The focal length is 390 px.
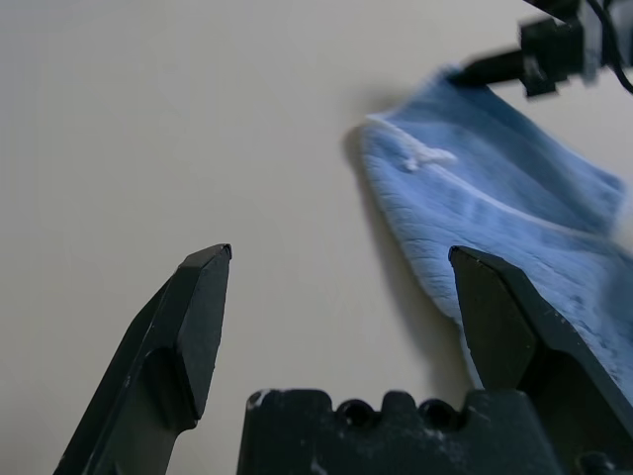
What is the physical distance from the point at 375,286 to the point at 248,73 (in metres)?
0.250

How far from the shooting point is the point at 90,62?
0.347 metres

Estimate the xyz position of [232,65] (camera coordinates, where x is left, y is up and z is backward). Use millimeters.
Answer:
(82, 171, -383)

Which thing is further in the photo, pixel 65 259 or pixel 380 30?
pixel 380 30

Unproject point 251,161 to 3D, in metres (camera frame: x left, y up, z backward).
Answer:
(0.051, 0.062, -0.312)

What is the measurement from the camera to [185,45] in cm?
39.0

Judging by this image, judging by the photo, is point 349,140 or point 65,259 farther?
point 349,140

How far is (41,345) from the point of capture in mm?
204

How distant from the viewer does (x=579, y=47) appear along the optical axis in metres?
0.322

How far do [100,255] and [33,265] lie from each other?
1.41 inches

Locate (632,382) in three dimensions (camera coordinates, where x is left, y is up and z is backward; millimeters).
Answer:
(-206, -93, -253)

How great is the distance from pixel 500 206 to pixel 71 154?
13.04 inches

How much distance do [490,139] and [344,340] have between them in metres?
0.248

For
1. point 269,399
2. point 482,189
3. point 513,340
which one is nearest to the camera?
point 269,399

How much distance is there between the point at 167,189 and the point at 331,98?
0.622 ft

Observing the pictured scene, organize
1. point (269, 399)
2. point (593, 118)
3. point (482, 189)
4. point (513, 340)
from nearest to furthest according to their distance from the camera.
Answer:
point (269, 399) < point (513, 340) < point (482, 189) < point (593, 118)

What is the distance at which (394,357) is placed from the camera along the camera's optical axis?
0.237 m

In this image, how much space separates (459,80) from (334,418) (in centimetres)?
40.8

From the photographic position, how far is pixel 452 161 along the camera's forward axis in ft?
1.070

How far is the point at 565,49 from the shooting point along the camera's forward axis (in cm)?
32.8

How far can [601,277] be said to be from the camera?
29.5 cm

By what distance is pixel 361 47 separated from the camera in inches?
17.82

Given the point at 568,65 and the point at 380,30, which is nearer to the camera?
the point at 568,65
